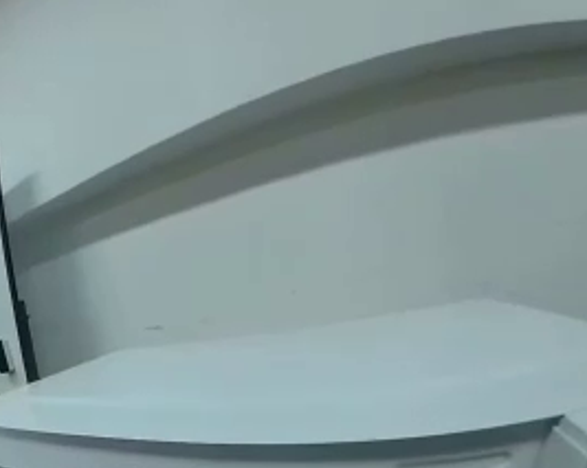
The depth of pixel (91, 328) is 99.2 centimeters.
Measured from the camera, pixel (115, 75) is 90.7 centimeters away.
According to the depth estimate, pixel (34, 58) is 99.4 centimeters from the camera.
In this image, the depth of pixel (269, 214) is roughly 93.2 centimeters.
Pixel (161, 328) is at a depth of 95.1 centimeters.
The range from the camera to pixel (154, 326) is 95.3 centimeters.
